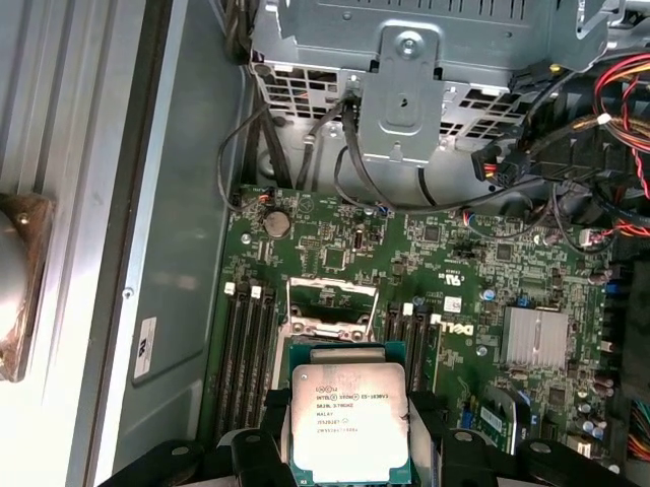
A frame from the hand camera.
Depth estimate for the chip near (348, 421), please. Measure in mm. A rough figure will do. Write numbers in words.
one hundred forty-nine millimetres
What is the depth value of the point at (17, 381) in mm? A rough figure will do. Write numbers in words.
three hundred thirty-three millimetres
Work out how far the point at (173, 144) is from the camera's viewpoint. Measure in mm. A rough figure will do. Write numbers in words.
two hundred eleven millimetres
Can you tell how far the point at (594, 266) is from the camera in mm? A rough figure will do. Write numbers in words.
three hundred fourteen millimetres
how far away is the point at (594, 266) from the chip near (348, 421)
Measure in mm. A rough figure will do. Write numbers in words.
two hundred sixty-seven millimetres
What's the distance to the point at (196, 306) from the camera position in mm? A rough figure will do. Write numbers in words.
two hundred eighty-three millimetres
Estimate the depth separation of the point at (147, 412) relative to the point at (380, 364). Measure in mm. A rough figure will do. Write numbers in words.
seventy-two millimetres
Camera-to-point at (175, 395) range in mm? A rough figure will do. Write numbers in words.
two hundred sixty-two millimetres
